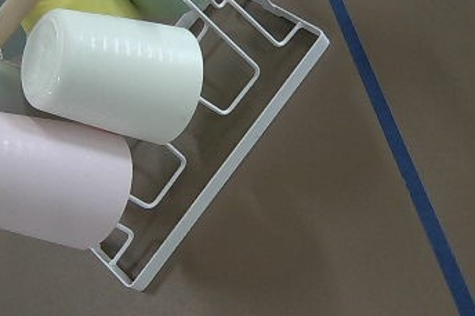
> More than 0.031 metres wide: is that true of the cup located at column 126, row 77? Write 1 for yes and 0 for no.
1
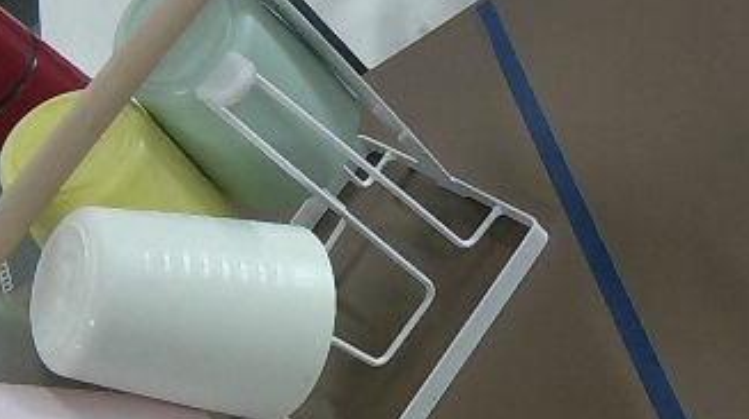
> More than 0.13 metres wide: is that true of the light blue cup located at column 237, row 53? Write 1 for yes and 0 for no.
0
